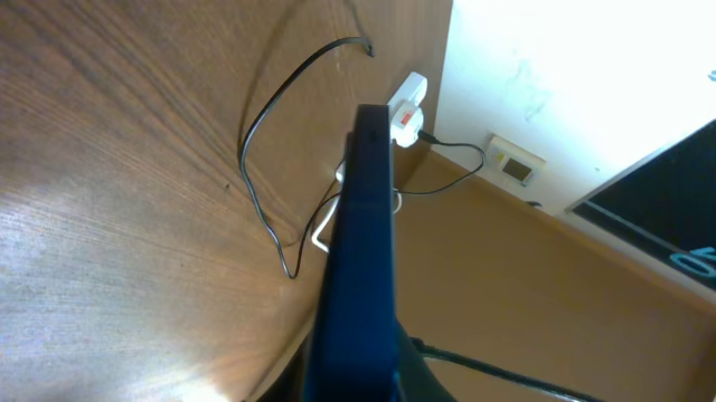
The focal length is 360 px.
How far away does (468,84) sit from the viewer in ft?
2.273

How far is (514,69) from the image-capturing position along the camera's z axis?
0.592m

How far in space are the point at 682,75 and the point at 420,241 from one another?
60.7 centimetres

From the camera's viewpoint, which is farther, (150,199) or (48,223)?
(150,199)

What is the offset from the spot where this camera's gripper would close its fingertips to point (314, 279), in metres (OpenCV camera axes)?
(-0.091, 0.130, 0.670)

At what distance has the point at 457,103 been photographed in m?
0.770

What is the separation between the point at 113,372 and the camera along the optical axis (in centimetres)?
34.4

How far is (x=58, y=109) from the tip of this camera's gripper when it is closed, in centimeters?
19.0

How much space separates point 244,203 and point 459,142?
2.194 ft

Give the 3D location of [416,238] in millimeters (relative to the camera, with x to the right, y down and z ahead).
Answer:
(149, 94, 938)

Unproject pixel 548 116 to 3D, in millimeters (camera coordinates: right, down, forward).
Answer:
(333, -150, 634)

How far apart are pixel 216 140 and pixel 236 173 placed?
51mm

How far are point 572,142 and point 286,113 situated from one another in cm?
55.0

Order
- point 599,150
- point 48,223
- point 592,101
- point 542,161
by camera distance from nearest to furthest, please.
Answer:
point 48,223
point 592,101
point 599,150
point 542,161

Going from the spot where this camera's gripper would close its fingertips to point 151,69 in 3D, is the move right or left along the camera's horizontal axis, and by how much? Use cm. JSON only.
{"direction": "left", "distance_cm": 11.9}

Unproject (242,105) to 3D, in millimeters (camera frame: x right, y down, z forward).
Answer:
(-93, -77, 288)

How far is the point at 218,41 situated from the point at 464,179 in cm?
83.7

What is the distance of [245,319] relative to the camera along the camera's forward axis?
1.827 feet

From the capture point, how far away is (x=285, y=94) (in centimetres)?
32.8

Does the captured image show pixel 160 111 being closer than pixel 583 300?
Yes

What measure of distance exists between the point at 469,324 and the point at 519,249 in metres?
0.224

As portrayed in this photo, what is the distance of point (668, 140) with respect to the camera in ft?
1.727

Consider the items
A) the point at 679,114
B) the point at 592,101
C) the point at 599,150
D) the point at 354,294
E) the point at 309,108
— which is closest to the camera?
the point at 354,294

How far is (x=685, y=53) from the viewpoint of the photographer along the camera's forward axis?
413 millimetres

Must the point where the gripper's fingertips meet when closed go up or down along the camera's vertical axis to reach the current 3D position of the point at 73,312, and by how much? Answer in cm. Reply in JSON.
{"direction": "down", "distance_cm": 4.7}

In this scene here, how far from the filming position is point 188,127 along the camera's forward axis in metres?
0.256

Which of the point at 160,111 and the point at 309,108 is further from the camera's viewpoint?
the point at 309,108
